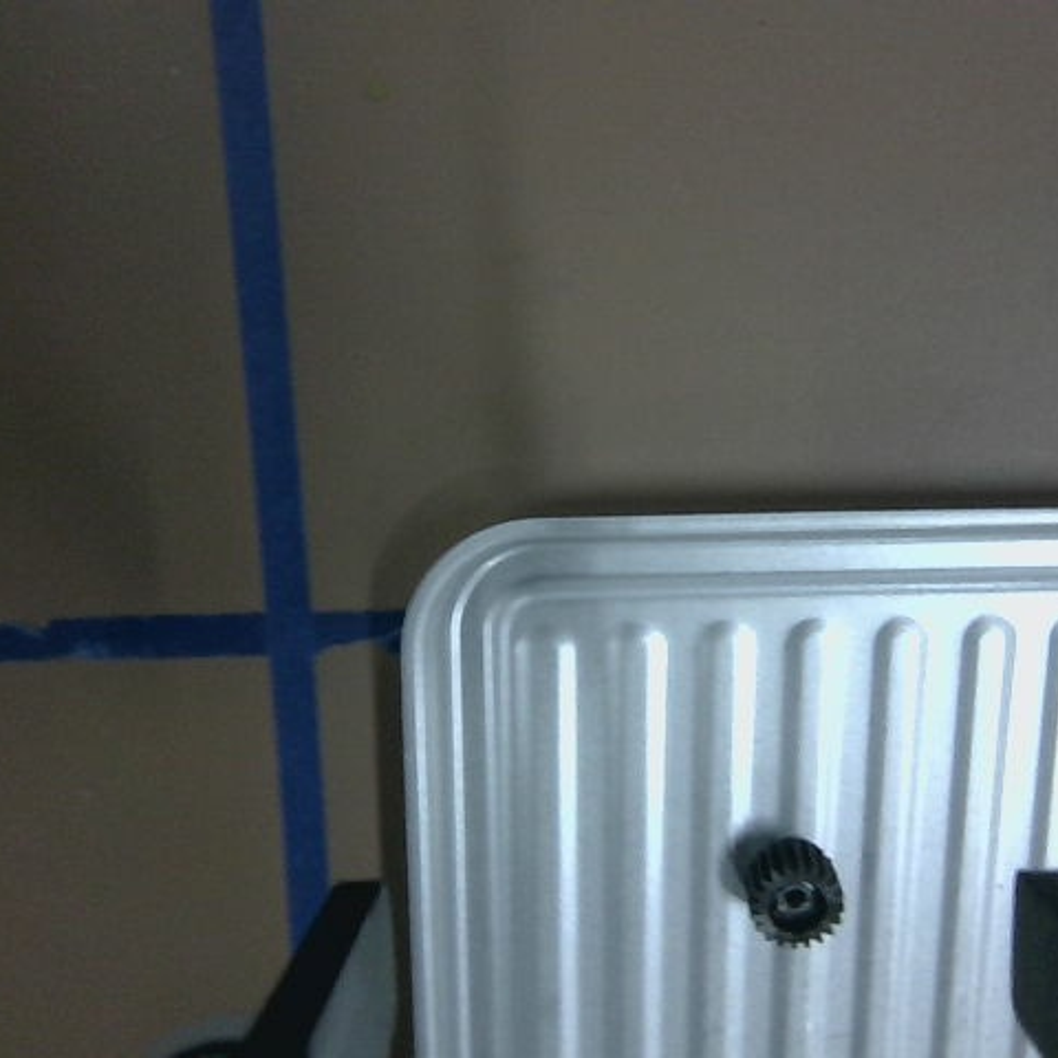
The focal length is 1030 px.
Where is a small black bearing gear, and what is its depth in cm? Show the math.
Location: (787, 880)
Edges: (781, 838), (806, 943)
Span in pixels = √((806 - 781)² + (943 - 838)²) = 108 px
True span ≈ 2.3 cm
Distance from the camera = focal length · true span / span in pixels = 1030 · 2.3 / 108 = 21.9 cm
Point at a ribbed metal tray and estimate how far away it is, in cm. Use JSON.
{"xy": [959, 699], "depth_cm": 23.6}
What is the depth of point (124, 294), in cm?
21.4
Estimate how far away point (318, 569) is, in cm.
22.6
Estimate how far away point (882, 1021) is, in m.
0.251
